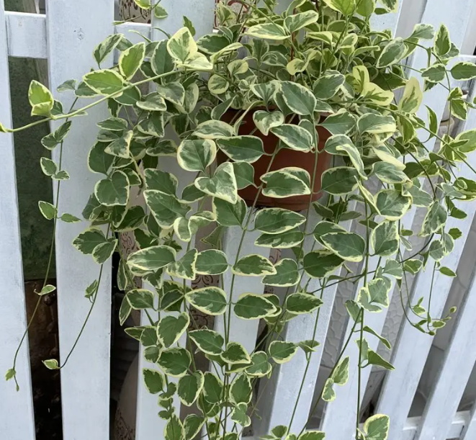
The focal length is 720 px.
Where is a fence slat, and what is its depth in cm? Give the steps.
Location: (27, 35)
Edges: (18, 12), (34, 57)
Span in the image = √((34 − 18)² + (57 − 12)²) = 48 px
Actual span ≈ 6.0 cm
Depth = focal length × actual span ÷ span in the image = 720 × 6.0 ÷ 48 = 90.0 cm
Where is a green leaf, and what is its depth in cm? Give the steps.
Location: (151, 258)
Edges: (127, 263), (175, 253)
Span in the image = √((175 − 127)² + (263 − 253)²) = 49 px
Actual span ≈ 5.3 cm
Depth = focal length × actual span ÷ span in the image = 720 × 5.3 ÷ 49 = 77.9 cm
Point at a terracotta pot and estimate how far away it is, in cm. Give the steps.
Location: (280, 163)
Edges: (222, 119), (320, 194)
Span in the image = √((320 − 222)² + (194 − 119)²) = 123 px
Actual span ≈ 14.4 cm
Depth = focal length × actual span ÷ span in the image = 720 × 14.4 ÷ 123 = 84.3 cm
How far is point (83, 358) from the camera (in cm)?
107.7
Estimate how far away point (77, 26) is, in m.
0.89
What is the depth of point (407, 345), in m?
1.28
